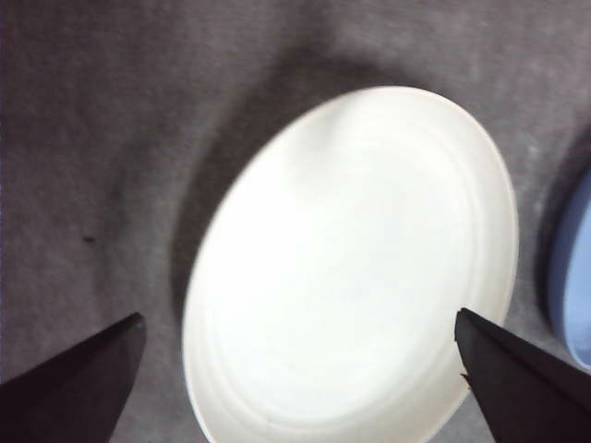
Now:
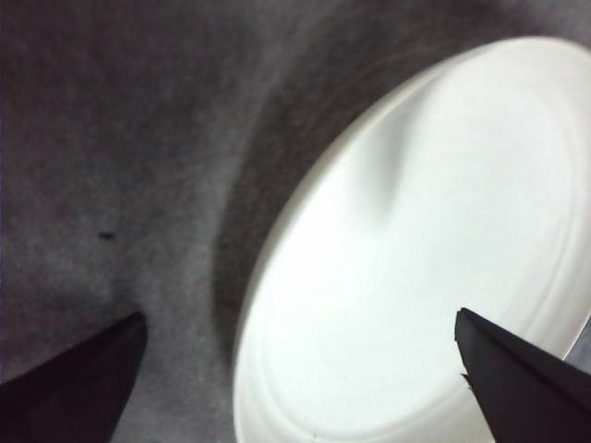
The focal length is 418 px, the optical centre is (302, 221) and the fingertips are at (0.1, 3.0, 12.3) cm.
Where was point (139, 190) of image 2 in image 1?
[112, 205]
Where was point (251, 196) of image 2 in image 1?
[196, 210]
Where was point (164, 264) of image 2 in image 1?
[132, 262]
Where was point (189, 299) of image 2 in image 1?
[153, 291]
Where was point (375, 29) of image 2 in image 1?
[281, 88]
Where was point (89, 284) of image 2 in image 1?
[76, 276]
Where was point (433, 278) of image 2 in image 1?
[359, 278]
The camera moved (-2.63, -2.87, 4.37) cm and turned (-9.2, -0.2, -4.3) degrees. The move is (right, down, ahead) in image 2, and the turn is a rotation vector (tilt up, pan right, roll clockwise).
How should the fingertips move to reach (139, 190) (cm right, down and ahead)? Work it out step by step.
In image 1: (112, 205)
Lens distortion: small
Corrected for the turn = (112, 205) rotated by (9.2, 0.2, 4.3) degrees = (114, 122)
Shift in y = 122 - 190 = -68 px
Pixels from centre = 122 - 221 = -99 px
Depth = (focal length · move down - pixels from centre · move ahead) / shift = (418 · (-2.87) - (-99) · 4.37) / (-68) = (-1199.66 - (-432.63)) / (-68) = -767.03 / (-68) = 11.3 cm
Right of the camera = (x - centre x) · depth / focal length = (139 - 302) · 11.3 / 418 = -4.4 cm
Down from the camera = (y - centre y) · depth / focal length = (190 - 221) · 11.3 / 418 = -0.8 cm
From the fingertips = (right, down, depth) - fingertips = (-4.4, -0.8, 11.3) - (0.1, 3.0, 12.3) = (-4.5, -3.8, -1.0) cm
Between the fingers? no
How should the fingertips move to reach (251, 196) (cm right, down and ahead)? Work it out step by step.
In image 1: (196, 210)
Lens distortion: small
Corrected for the turn = (196, 210) rotated by (9.2, 0.2, 4.3) degrees = (199, 134)
Shift in y = 134 - 196 = -62 px
Pixels from centre = 134 - 221 = -87 px
Depth = (focal length · move down - pixels from centre · move ahead) / shift = (418 · (-2.87) - (-87) · 4.37) / (-62) = (-1199.66 - (-380.19)) / (-62) = -819.47 / (-62) = 13.2 cm
Right of the camera = (x - centre x) · depth / focal length = (251 - 302) · 13.2 / 418 = -1.6 cm
Down from the camera = (y - centre y) · depth / focal length = (196 - 221) · 13.2 / 418 = -0.8 cm
From the fingertips = (right, down, depth) - fingertips = (-1.6, -0.8, 13.2) - (0.1, 3.0, 12.3) = (-1.7, -3.8, 0.9) cm
Between the fingers? no
